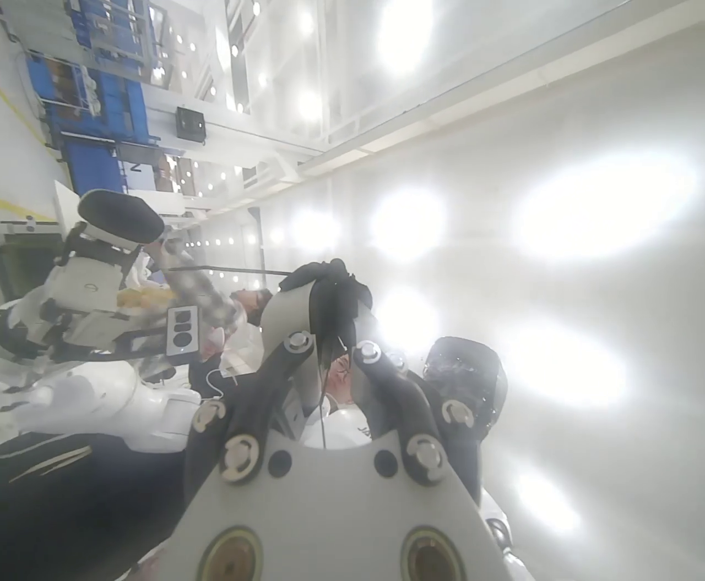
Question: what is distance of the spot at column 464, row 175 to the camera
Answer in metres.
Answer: 5.622m.

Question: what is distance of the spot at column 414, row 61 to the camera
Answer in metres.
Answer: 5.831m.

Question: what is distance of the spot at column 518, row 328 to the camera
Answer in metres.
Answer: 5.075m.

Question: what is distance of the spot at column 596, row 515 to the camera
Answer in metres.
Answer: 4.433m.

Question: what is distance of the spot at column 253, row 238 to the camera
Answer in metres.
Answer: 11.660m.

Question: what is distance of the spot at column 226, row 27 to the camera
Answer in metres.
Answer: 6.170m.

